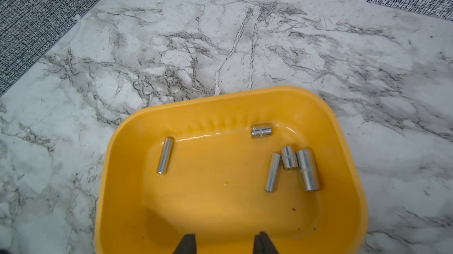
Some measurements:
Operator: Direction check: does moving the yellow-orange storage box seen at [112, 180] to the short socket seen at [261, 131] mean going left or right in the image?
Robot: right
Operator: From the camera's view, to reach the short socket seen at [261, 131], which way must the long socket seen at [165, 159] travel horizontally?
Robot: right
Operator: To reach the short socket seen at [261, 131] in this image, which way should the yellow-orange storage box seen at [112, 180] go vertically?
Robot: up
